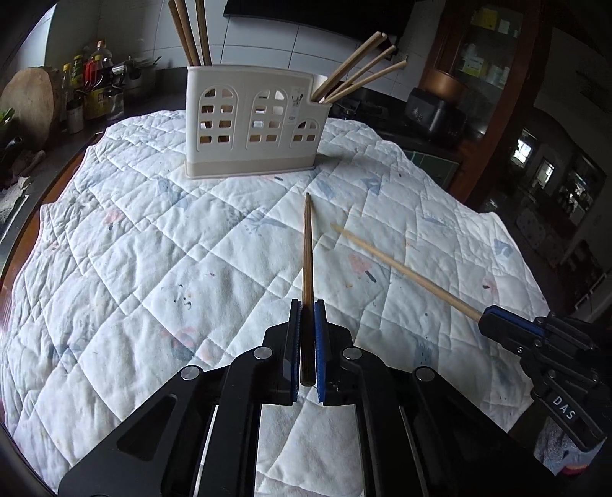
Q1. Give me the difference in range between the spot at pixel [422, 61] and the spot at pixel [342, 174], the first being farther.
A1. The distance from the camera to the spot at pixel [422, 61] minus the distance to the spot at pixel [342, 174] comes out to 63.8 cm.

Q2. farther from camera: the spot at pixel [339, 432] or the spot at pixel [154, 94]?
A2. For the spot at pixel [339, 432] versus the spot at pixel [154, 94], the deeper object is the spot at pixel [154, 94].

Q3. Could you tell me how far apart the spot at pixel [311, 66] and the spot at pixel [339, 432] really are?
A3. The spot at pixel [339, 432] lies at a distance from the spot at pixel [311, 66] of about 129.7 cm.

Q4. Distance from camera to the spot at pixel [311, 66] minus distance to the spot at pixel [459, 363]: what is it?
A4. Behind the spot at pixel [459, 363], at a greater camera distance, sits the spot at pixel [311, 66], by 76.0 cm.

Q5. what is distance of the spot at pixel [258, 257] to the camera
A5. The distance between the lens and the spot at pixel [258, 257] is 20.3 cm.

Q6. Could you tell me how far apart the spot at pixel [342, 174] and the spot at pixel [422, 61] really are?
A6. The spot at pixel [422, 61] lies at a distance from the spot at pixel [342, 174] of about 138.4 cm.

